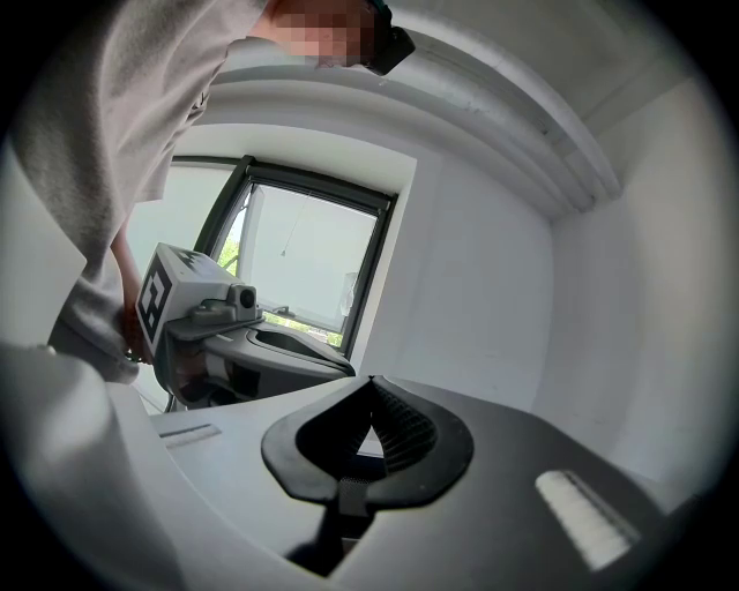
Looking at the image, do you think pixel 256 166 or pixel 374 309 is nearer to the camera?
pixel 374 309

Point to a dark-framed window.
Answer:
(301, 260)

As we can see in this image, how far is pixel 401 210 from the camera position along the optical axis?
0.62m

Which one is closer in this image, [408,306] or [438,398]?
[438,398]

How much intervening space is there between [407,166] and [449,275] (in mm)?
482

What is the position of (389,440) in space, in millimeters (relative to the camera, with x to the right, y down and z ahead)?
(11, 86, 86)

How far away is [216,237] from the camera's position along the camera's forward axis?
0.70 metres

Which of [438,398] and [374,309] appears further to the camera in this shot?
[374,309]

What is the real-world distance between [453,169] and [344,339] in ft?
2.98

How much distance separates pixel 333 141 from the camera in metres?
0.57

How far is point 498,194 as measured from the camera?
66.9cm

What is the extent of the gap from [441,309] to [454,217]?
1.180 feet

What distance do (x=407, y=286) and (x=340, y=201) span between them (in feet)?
1.99

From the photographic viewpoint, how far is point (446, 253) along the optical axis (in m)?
0.59

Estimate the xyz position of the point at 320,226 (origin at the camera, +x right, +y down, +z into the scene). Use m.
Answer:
(-0.292, -0.398, 0.960)

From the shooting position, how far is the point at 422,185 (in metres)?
0.58

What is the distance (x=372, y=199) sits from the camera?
0.81m

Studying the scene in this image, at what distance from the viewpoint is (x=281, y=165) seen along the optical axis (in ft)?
2.51
